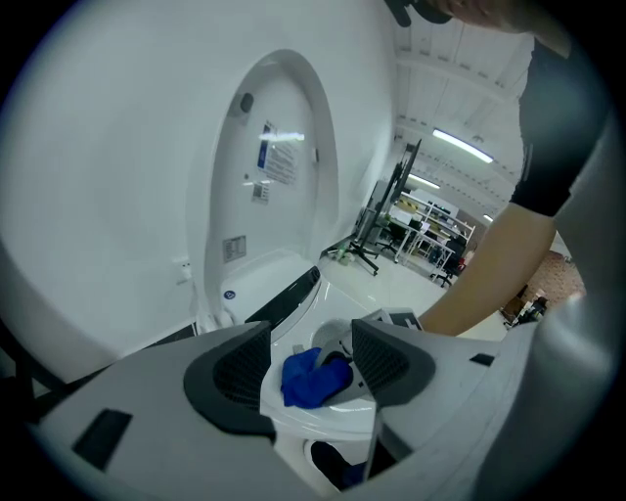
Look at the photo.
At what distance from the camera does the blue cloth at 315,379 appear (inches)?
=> 7.6in
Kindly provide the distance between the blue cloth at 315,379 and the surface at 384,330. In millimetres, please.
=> 208mm
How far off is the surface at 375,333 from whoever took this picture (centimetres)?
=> 7.1cm
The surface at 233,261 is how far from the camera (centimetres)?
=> 24.6cm
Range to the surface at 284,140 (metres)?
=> 0.258m
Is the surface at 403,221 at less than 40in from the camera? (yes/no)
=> no
